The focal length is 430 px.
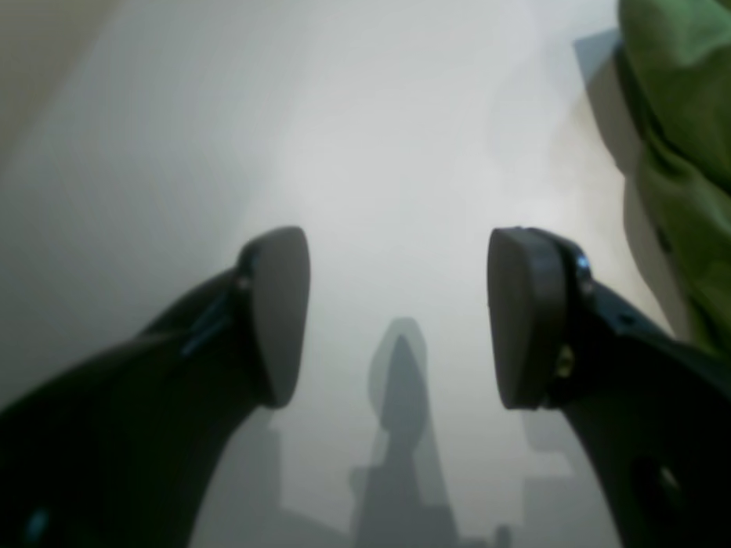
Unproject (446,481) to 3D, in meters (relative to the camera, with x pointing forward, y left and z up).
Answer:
(0.161, -0.032, -0.080)

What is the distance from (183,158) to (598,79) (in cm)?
18.5

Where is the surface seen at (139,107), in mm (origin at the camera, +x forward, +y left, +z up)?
(208, 104, 77)

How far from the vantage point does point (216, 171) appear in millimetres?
197

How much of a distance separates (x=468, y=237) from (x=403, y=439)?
0.279 ft

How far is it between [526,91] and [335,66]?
0.085 meters

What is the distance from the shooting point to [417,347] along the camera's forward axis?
0.560ft

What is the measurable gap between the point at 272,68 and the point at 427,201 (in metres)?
0.096

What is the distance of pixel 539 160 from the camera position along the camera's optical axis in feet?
0.563

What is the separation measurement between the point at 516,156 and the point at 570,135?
2.4 cm

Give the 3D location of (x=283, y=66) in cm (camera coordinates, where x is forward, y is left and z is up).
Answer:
(19.9, 3.7, 9.5)

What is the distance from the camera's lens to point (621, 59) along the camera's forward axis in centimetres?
17.2

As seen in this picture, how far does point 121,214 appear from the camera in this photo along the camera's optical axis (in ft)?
0.661

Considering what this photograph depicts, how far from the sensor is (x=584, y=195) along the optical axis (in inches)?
6.54

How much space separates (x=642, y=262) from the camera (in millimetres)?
159

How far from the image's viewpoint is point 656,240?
15.9 cm

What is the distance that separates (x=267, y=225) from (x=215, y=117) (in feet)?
0.190

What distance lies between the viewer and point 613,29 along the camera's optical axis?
0.175 meters

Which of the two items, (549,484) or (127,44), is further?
(127,44)
